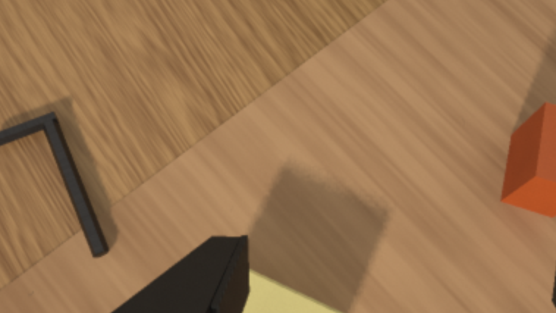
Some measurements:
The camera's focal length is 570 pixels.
- How far from the block at x=552, y=160 is the hex key at x=65, y=171?
- 8.2 inches or so.
- How far from the spot at pixel x=157, y=229 is the spot at pixel x=57, y=149?
- 2.2 inches or so.
- How far from the spot at pixel x=376, y=288 is the spot at pixel x=228, y=24?
- 5.9 inches or so.
